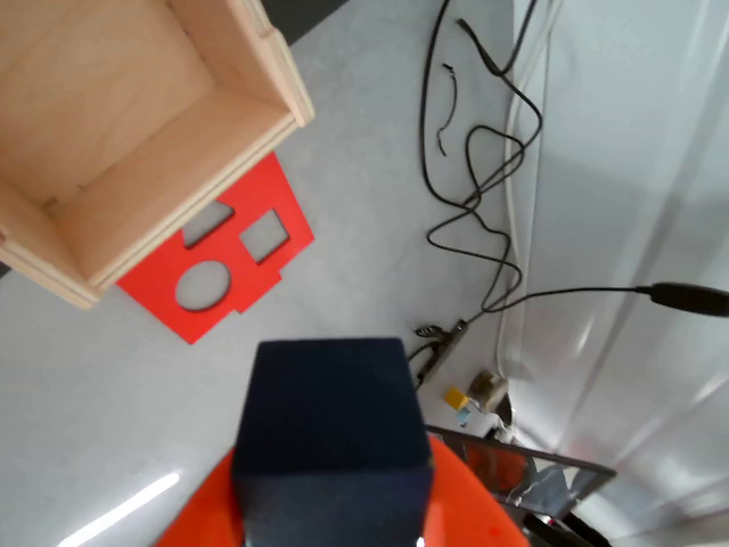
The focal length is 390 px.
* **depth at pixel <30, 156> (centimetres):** 24
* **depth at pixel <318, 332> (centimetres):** 49
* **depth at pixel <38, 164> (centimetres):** 24
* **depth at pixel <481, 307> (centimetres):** 78
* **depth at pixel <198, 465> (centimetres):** 44
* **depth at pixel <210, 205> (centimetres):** 33
